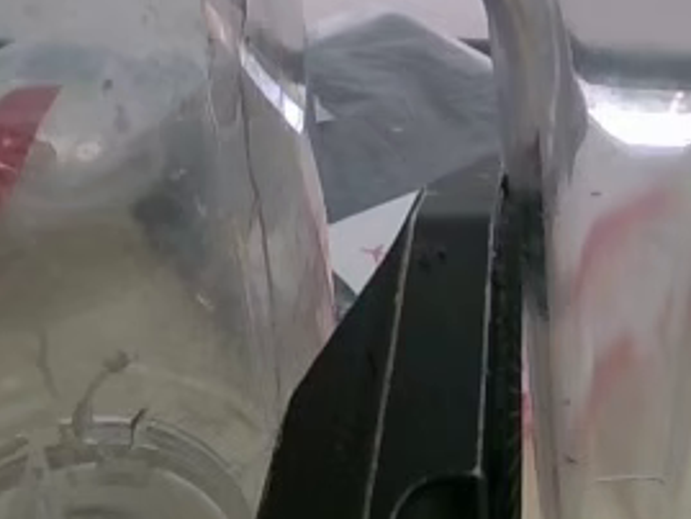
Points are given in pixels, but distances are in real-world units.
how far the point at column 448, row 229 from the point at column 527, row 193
0.7 centimetres
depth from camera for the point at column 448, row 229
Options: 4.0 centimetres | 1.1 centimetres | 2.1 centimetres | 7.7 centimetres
7.7 centimetres
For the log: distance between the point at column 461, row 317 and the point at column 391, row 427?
1.0 centimetres
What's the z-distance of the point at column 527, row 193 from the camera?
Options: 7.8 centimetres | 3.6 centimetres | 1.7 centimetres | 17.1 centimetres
7.8 centimetres
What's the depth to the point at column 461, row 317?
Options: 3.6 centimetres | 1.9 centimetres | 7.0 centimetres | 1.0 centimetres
7.0 centimetres
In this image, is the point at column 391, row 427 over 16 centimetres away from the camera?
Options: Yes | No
No
